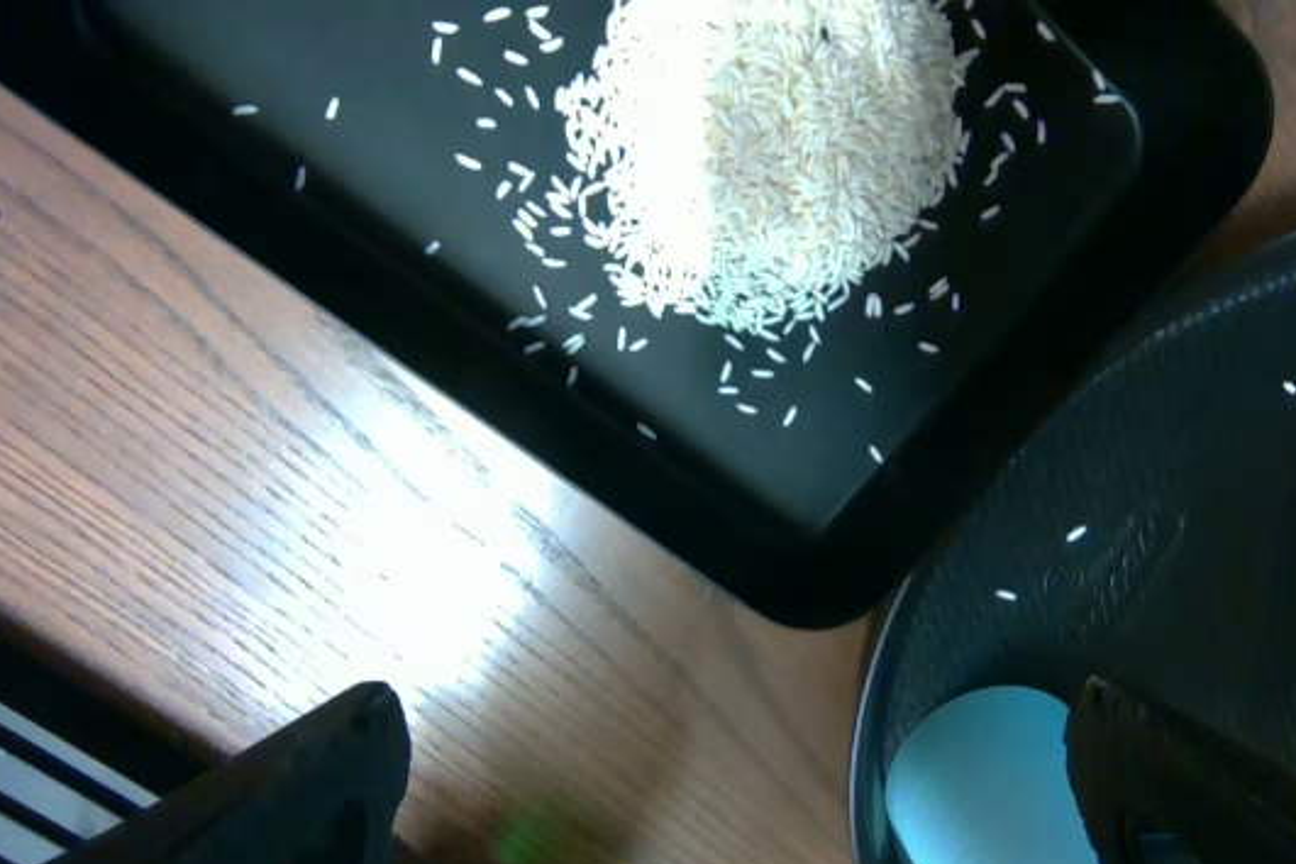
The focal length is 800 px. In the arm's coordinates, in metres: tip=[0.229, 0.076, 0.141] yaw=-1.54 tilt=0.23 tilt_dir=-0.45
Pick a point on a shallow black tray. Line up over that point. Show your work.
Shallow black tray: pixel (809, 525)
Where the gripper would land: (683, 429)
Offset right in the image ≈ 0.039 m
Offset up in the image ≈ -0.032 m
Image right, in the arm's axes = (cos(yaw), sin(yaw)) = (cos(-1.54), sin(-1.54)) = (0.031, -1.000)
Image up, in the arm's axes = (-sin(yaw), cos(yaw)) = (1.000, 0.031)
Move = offset right * image right + offset up * image up = 0.039 * (0.031, -1.000) + (-0.032) * (1.000, 0.031) = (-0.031, -0.040) m
Goal = tip + move = (0.229, 0.076) + (-0.031, -0.040) = (0.198, 0.036) m
Distance to move = sqrt((-0.031)^2 + (-0.040)^2) = 0.051 m
Lined up before the move (within 0.02 m)? 0.051 >= 0.02, so no
